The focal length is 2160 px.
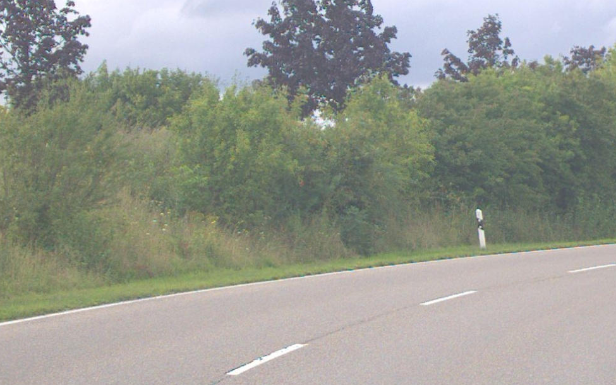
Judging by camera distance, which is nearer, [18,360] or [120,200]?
[18,360]

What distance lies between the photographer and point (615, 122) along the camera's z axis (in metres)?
65.9

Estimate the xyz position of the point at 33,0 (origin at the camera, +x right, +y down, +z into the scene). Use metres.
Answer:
(-6.37, -4.43, 50.69)

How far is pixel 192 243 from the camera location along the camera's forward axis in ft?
132

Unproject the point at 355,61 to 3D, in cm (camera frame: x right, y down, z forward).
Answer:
(149, -409, 6810)

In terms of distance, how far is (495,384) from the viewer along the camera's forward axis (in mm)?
17855

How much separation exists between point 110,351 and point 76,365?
1.65 metres

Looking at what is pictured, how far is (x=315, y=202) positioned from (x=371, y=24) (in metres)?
20.4

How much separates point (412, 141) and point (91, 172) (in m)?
19.5

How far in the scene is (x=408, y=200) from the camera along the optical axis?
5381cm

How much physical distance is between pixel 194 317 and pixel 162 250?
12.2 m

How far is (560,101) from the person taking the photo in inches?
2532

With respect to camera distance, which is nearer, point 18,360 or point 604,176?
point 18,360

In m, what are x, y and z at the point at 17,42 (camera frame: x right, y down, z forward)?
(-6.80, -3.49, 51.11)

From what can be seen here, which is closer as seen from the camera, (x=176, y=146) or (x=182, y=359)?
(x=182, y=359)

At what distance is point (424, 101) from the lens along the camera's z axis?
60061mm

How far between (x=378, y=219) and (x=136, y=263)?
13.3 m

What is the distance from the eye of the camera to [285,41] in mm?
71797

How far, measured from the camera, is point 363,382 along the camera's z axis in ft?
58.7

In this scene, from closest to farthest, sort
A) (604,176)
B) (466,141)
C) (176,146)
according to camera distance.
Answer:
(176,146) → (466,141) → (604,176)

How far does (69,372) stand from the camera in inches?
718

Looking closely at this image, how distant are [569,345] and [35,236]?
15.8 meters

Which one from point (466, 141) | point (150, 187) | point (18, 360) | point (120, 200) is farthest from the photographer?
point (466, 141)
